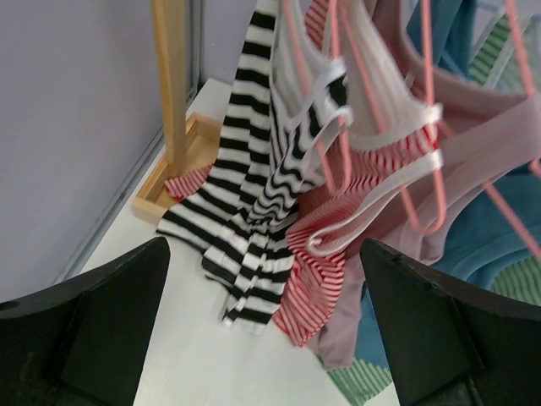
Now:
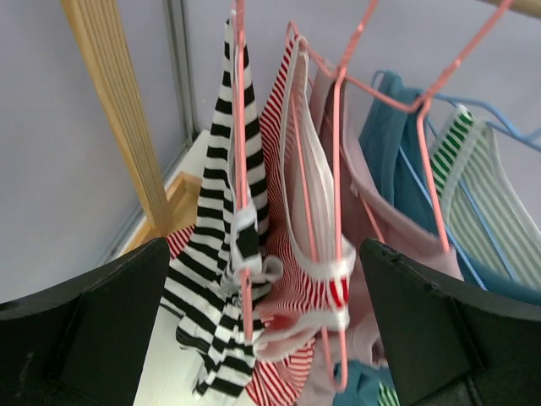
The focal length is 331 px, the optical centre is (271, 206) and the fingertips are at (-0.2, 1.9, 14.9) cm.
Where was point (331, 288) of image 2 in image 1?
[424, 134]
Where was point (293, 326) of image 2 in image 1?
[353, 210]
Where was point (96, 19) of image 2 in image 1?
out of view
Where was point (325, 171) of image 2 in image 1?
[384, 57]
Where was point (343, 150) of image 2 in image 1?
[401, 35]
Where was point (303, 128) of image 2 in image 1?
[356, 24]
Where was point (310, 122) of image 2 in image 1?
[363, 17]
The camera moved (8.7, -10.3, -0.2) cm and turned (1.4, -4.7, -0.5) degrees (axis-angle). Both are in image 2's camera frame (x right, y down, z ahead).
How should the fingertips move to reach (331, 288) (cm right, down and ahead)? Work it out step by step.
In image 1: (424, 134)
Lens distortion: small
With the camera's turn undone = (424, 134) rotated by (-1.4, 4.7, 0.5) degrees = (458, 141)
Disparity in y = 141 - 288 = -147 px
Pixels from centre = 141 - 206 = -65 px
Depth = (focal length · move down - pixels from centre · move ahead) / disparity = (331 · (-10.3) - (-65) · (-0.2)) / (-147) = (-3409.3 - 13) / (-147) = -3422.3 / (-147) = 23.3 cm
Right of the camera = (x - centre x) · depth / focal length = (331 - 271) · 23.3 / 331 = 4.2 cm
Down from the camera = (y - centre y) · depth / focal length = (288 - 206) · 23.3 / 331 = 5.8 cm
From the fingertips = (right, down, depth) - fingertips = (4.2, 5.8, 23.3) - (-0.2, 1.9, 14.9) = (4.4, 3.9, 8.4) cm
Would the fingertips close on that exact spot? no
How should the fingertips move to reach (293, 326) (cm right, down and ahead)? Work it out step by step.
In image 1: (353, 210)
Lens distortion: small
With the camera's turn undone = (353, 210) rotated by (-1.4, 4.7, 0.5) degrees = (382, 219)
Disparity in y = 219 - 326 = -107 px
Pixels from centre = 219 - 206 = 13 px
Depth = (focal length · move down - pixels from centre · move ahead) / disparity = (331 · (-10.3) - 13 · (-0.2)) / (-107) = (-3409.3 - (-2.6)) / (-107) = -3406.7 / (-107) = 31.8 cm
Right of the camera = (x - centre x) · depth / focal length = (293 - 271) · 31.8 / 331 = 2.1 cm
Down from the camera = (y - centre y) · depth / focal length = (326 - 206) · 31.8 / 331 = 11.5 cm
From the fingertips = (right, down, depth) - fingertips = (2.1, 11.5, 31.8) - (-0.2, 1.9, 14.9) = (2.3, 9.6, 16.9) cm
Would the fingertips close on that exact spot? no
